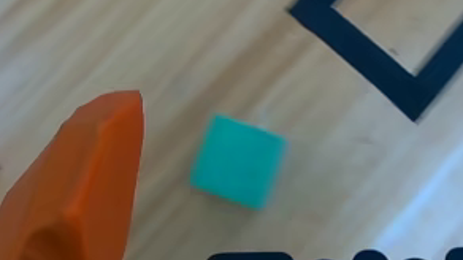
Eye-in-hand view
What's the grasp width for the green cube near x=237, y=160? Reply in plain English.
Somewhere near 1.6 inches.

